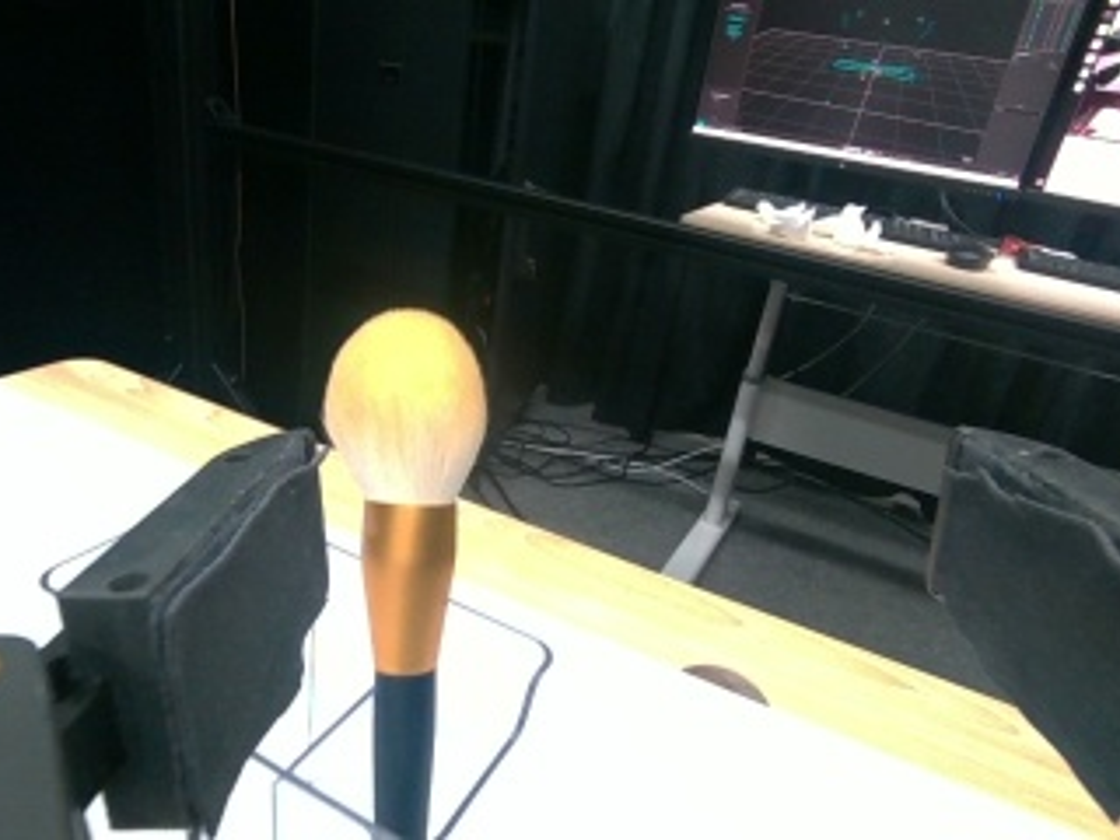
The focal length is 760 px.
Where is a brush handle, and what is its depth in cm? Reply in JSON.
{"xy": [404, 691], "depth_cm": 20.1}
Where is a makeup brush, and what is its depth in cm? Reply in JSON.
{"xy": [404, 400], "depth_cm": 19.2}
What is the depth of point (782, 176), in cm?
175.2
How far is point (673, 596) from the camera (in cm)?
44.1
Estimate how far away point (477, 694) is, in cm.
32.5
